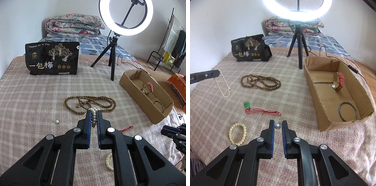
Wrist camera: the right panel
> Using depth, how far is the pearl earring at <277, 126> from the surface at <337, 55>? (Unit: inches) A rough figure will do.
24in
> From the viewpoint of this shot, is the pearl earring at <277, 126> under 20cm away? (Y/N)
Y
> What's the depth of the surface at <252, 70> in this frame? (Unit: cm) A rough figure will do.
38cm
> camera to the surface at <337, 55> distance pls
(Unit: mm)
480mm
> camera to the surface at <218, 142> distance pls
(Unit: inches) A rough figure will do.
7in
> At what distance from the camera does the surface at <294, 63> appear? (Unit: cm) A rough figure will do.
39cm
